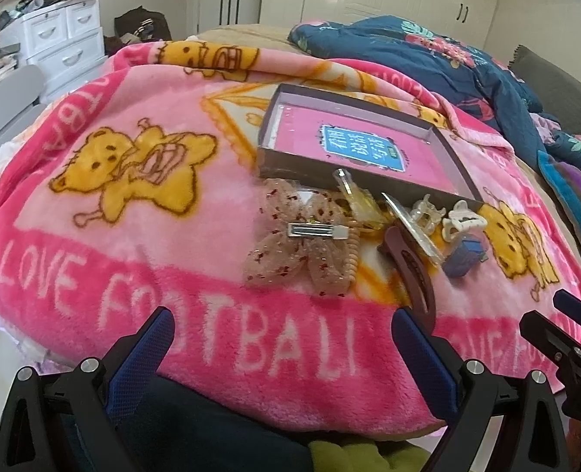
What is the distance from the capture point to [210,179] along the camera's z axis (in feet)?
0.91

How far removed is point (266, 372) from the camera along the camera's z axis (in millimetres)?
170

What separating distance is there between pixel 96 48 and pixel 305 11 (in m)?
1.95

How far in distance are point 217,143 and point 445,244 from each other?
1.021 ft

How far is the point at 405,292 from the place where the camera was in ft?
0.74

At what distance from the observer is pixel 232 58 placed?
1.442 feet

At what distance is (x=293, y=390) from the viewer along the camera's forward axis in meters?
0.17

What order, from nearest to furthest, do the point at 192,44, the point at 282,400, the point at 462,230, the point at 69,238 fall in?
the point at 282,400 < the point at 69,238 < the point at 462,230 < the point at 192,44

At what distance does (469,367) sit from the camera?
6.4cm

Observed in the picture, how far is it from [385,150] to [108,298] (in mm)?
402

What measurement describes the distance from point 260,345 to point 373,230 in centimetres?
15.9

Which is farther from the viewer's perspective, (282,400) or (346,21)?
(346,21)

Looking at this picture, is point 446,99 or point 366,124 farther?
point 446,99

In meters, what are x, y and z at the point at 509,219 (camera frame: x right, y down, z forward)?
(0.376, -0.029, 0.343)

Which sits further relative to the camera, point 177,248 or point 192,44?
point 192,44

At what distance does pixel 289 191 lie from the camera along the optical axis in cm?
22.0

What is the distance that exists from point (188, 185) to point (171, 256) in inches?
3.59

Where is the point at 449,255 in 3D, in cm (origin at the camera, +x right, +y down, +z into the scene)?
(16.6, 2.0, 24.3)

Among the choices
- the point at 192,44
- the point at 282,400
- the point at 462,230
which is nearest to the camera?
the point at 282,400

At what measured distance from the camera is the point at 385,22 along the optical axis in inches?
23.97

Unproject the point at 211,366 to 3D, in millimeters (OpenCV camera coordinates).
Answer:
(-54, 91, 164)

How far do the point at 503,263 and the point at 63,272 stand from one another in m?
0.50

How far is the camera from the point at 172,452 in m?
0.12
